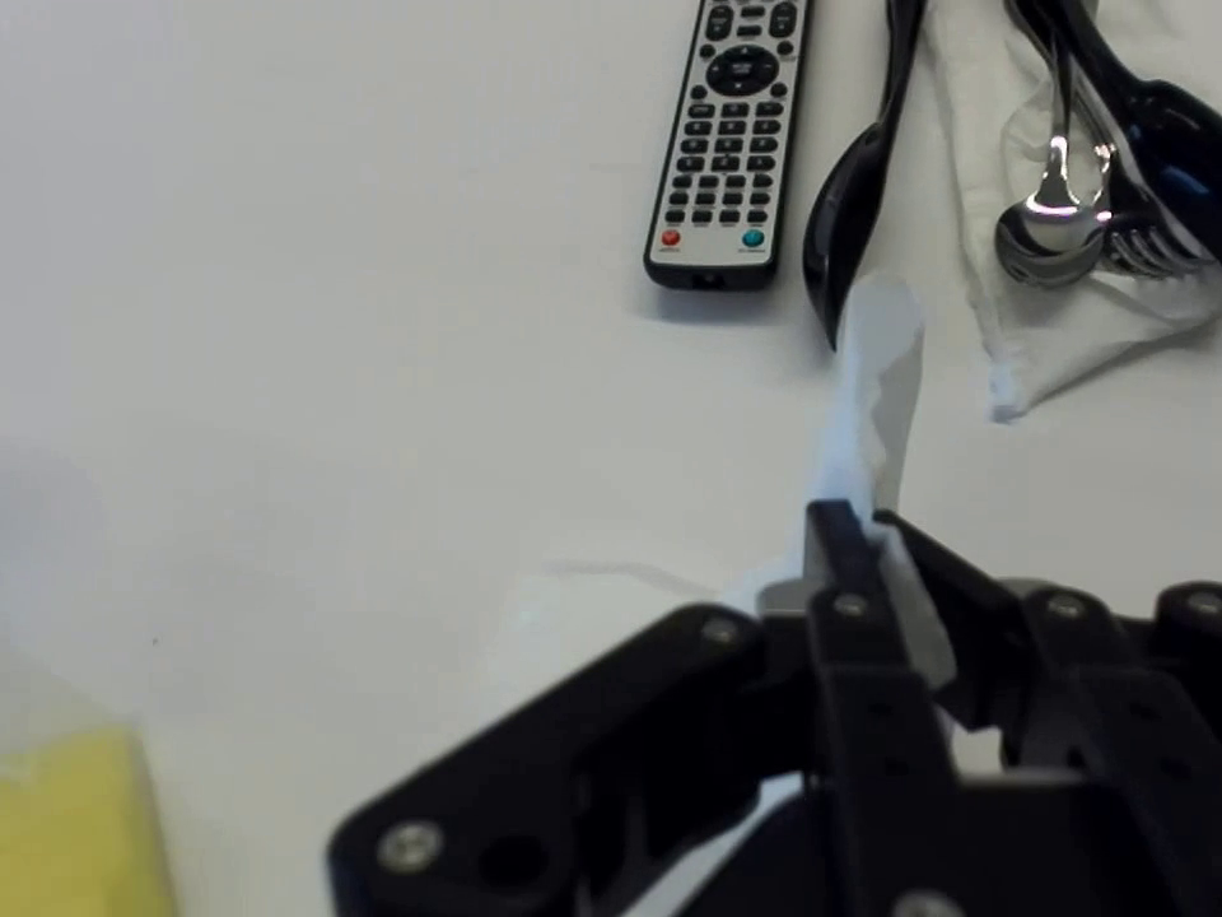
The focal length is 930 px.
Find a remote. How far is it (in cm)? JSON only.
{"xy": [718, 201], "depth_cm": 36.0}
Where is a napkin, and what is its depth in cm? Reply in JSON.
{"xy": [1058, 333], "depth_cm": 32.2}
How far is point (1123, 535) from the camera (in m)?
0.291
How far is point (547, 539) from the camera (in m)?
0.321
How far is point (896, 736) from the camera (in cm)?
9.3
